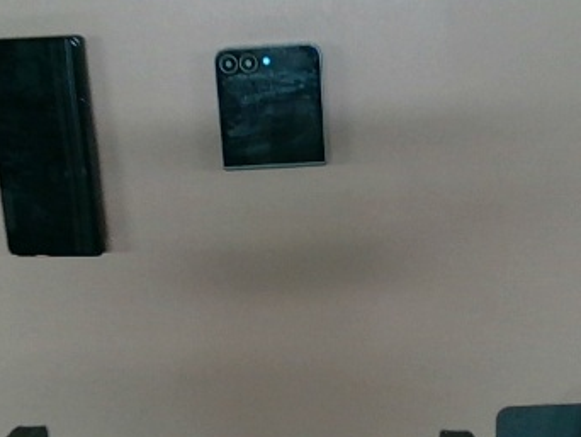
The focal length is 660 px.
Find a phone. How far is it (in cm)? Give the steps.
Location: (34, 77)
Edges: (31, 38), (55, 256)
Size in the image = √((55 − 31)² + (256 − 38)²) = 219 px
True size ≈ 15.6 cm
Depth = focal length × true size ÷ size in the image = 660 × 15.6 ÷ 219 = 47.0 cm
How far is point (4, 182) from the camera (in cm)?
47.1
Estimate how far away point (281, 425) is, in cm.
52.7
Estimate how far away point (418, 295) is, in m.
0.49
